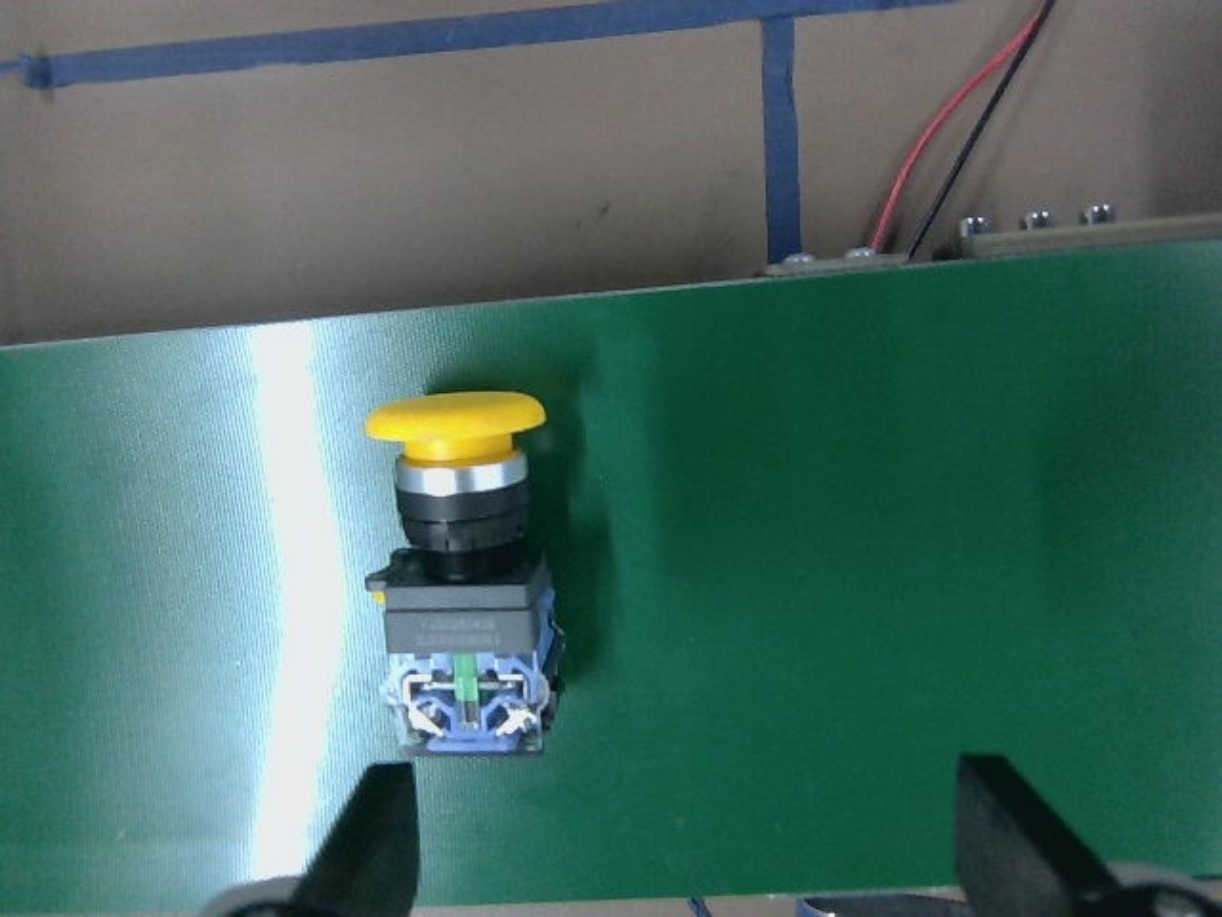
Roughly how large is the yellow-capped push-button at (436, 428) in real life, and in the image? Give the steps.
Real span: about 3.5 cm
Endpoints: (367, 428), (529, 428)
Apparent span = 529 - 367 = 162 px
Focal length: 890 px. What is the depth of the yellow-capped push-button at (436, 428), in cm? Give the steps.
Depth = focal length * real span / apparent span = 890 * 3.5 / 162 = 19.2 cm
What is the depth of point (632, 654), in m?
0.22
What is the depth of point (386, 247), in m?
0.28
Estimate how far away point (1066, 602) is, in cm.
20.9
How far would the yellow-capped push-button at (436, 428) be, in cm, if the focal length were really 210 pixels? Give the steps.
Depth = focal length * real span / apparent span = 210 * 3.5 / 162 = 4.5 cm
